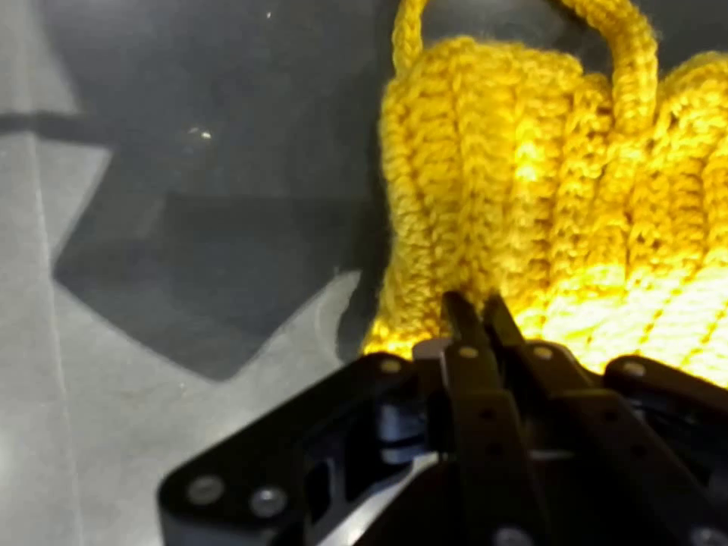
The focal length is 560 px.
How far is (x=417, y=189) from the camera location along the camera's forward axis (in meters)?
0.164

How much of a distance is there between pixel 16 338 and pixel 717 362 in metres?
0.233

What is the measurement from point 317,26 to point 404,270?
90 mm

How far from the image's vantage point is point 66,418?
0.674 ft

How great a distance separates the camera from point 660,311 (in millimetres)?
166

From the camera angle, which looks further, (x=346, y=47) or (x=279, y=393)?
(x=279, y=393)

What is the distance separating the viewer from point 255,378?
22.0 centimetres

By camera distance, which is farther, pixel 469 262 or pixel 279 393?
pixel 279 393

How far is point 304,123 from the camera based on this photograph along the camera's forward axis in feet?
0.646

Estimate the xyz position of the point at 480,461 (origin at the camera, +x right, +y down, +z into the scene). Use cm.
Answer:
(1.8, 2.9, 8.4)

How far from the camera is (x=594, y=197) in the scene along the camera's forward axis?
6.39 inches

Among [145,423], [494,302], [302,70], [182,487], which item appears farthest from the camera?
[145,423]

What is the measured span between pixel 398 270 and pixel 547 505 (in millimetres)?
96

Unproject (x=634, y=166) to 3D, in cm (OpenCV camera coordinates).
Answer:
(7.9, -3.1, 16.2)

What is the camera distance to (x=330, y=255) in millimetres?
213

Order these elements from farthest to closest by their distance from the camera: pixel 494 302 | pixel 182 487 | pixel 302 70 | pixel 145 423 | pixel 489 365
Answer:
1. pixel 145 423
2. pixel 302 70
3. pixel 494 302
4. pixel 489 365
5. pixel 182 487

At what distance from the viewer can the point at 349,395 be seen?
0.109 m

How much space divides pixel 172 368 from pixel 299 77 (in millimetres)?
116

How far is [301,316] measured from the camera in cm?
21.8

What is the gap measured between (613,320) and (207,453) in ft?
0.412

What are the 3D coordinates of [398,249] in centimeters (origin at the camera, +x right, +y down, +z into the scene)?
(1.1, -0.7, 16.9)

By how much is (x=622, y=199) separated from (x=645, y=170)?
0.036 ft
